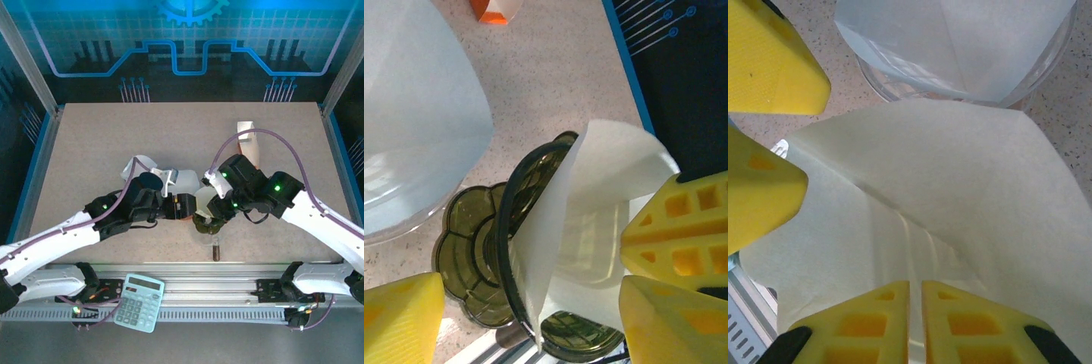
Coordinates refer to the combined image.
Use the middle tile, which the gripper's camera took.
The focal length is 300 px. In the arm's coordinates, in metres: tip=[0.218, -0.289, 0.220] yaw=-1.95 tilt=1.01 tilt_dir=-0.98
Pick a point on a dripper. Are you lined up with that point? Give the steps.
Dripper: at (477, 265)
Going straight down, the gripper lands at: (365, 276)
Gap right in the picture ≈ 0.037 m
Gap up in the picture ≈ 0.009 m
Picture right, in the arm's axes = (cos(yaw), sin(yaw)) = (cos(-1.95), sin(-1.95)) = (-0.370, -0.929)
Picture up, in the arm's axes = (-sin(yaw), cos(yaw)) = (0.929, -0.370)
Move = gap right * picture right + gap up * picture up = 0.037 * (-0.370, -0.929) + 0.009 * (0.929, -0.370) = (-0.005, -0.038) m
Goal = tip + move = (0.218, -0.289) + (-0.005, -0.038) = (0.213, -0.327) m
Distance to move = sqrt((-0.005)^2 + (-0.038)^2) = 0.038 m
Lined up (within 0.02 m)? 0.038 >= 0.02, so no
